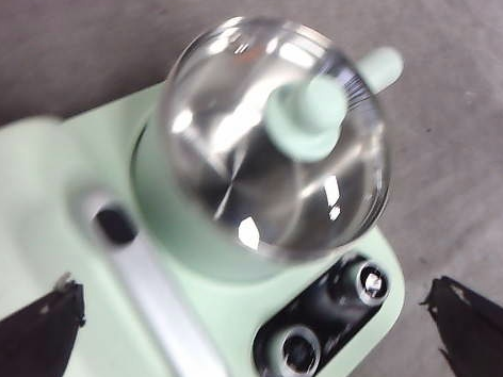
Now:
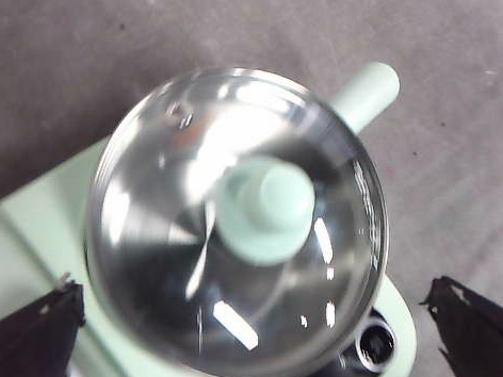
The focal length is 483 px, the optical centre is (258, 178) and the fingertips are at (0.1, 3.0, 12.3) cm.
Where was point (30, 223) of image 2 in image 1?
[92, 141]
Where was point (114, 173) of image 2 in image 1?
[184, 79]
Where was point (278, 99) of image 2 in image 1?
[312, 57]
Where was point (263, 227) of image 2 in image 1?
[305, 124]
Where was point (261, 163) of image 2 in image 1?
[304, 81]
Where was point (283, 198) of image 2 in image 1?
[324, 98]
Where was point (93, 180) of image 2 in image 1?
[167, 78]
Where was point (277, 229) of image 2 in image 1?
[316, 127]
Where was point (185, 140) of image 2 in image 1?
[239, 65]
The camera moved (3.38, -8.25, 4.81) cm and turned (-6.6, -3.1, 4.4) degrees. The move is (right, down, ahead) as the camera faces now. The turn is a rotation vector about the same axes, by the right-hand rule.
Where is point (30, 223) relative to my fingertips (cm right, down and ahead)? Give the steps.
In image 1: (92, 141)
Lens distortion: small
With the camera's turn undone = (92, 141) rotated by (6.6, 3.1, -4.4) degrees = (114, 97)
Parallax in y = 97 - 223 = -126 px
Pixels from centre = 97 - 178 = -81 px
Depth = (focal length * move down - pixels from centre * move ahead) / parallax = (483 * (-8.25) - (-81) * 4.81) / (-126) = (-3984.75 - (-389.61)) / (-126) = -3595.14 / (-126) = 28.5 cm
Right of the camera = (x - centre x) * depth / focal length = (30 - 258) * 28.5 / 483 = -13.5 cm
Down from the camera = (y - centre y) * depth / focal length = (223 - 178) * 28.5 / 483 = 2.7 cm
Offset = (right, down, depth) - fingertips = (-13.5, 2.7, 28.5) - (0.1, 3.0, 12.3) = (-13.6, -0.3, 16.2) cm
Between the fingers? no
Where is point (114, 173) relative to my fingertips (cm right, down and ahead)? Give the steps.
In image 1: (184, 79)
Lens distortion: small
With the camera's turn undone = (184, 79) rotated by (6.6, 3.1, -4.4) degrees = (199, 26)
Parallax in y = 26 - 173 = -147 px
Pixels from centre = 26 - 178 = -152 px
Depth = (focal length * move down - pixels from centre * move ahead) / parallax = (483 * (-8.25) - (-152) * 4.81) / (-147) = (-3984.75 - (-731.12)) / (-147) = -3253.63 / (-147) = 22.1 cm
Right of the camera = (x - centre x) * depth / focal length = (114 - 258) * 22.1 / 483 = -6.6 cm
Down from the camera = (y - centre y) * depth / focal length = (173 - 178) * 22.1 / 483 = -0.2 cm
Offset = (right, down, depth) - fingertips = (-6.6, -0.2, 22.1) - (0.1, 3.0, 12.3) = (-6.7, -3.2, 9.8) cm
Between the fingers? no
